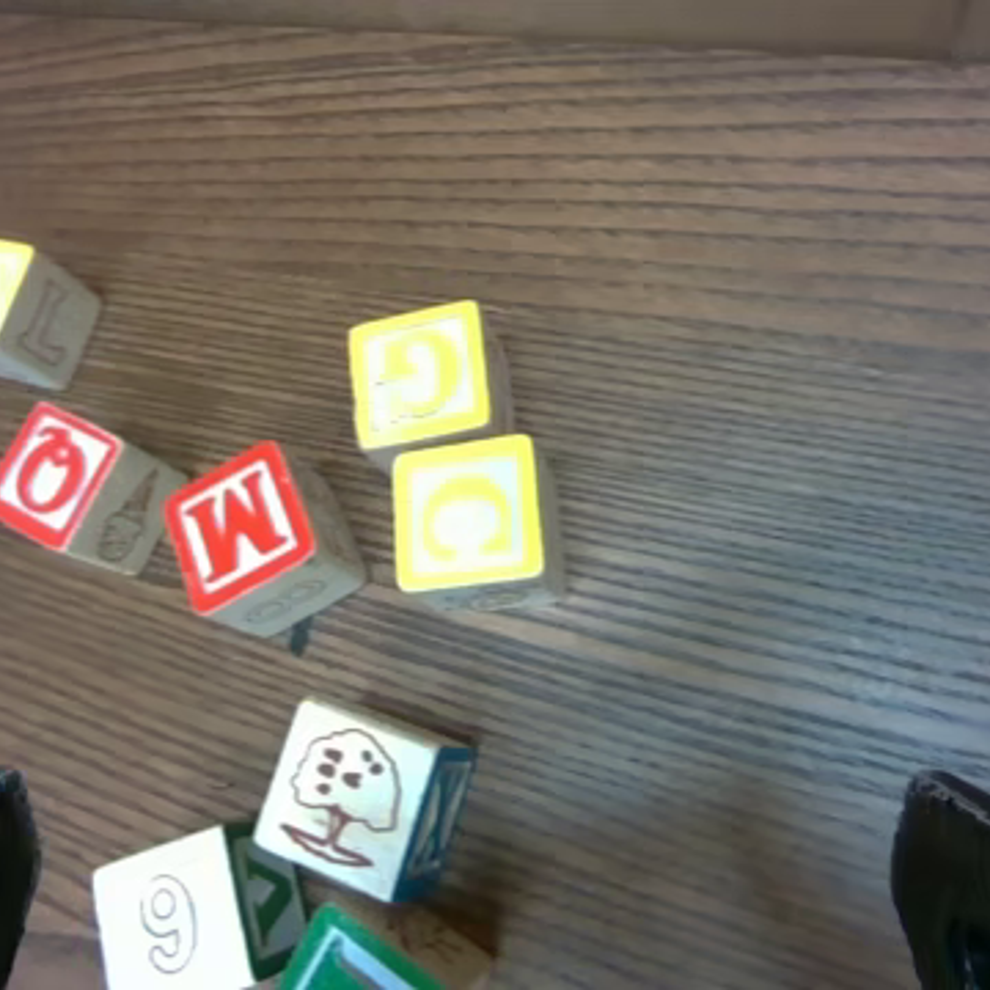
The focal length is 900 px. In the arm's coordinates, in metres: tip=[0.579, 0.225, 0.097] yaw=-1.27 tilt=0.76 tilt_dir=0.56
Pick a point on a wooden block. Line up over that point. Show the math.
Wooden block: pixel (367, 793)
Spot straight below the gripper: (574, 794)
Error right in the image ≈ -0.035 m
Error up in the image ≈ 0.001 m
Image right, in the arm's axes = (cos(yaw), sin(yaw)) = (cos(-1.27), sin(-1.27)) = (0.296, -0.955)
Image up, in the arm's axes = (-sin(yaw), cos(yaw)) = (0.955, 0.296)
Move = error right · image right + error up · image up = -0.035 · (0.296, -0.955) + 0.001 · (0.955, 0.296) = (-0.009, 0.034) m
Goal = tip + move = (0.579, 0.225) + (-0.009, 0.034) = (0.570, 0.259) m
Distance to move = √((-0.009)² + 0.034²) = 0.035 m
Lined up before the move (within 0.02 m)? 0.035 ≥ 0.02, so no
